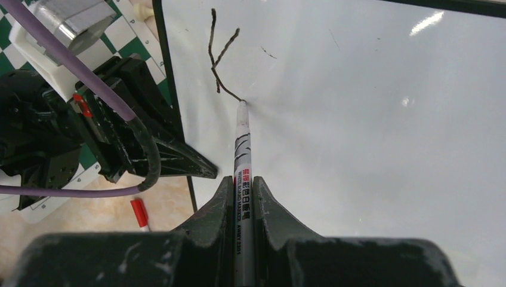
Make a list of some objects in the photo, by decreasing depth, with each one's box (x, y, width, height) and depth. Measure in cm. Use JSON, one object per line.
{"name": "red marker", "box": [130, 199, 20, 33], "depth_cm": 37.4}
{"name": "green white chessboard", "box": [0, 0, 171, 170], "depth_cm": 37.2}
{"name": "whiteboard", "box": [162, 0, 344, 287], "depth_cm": 17.2}

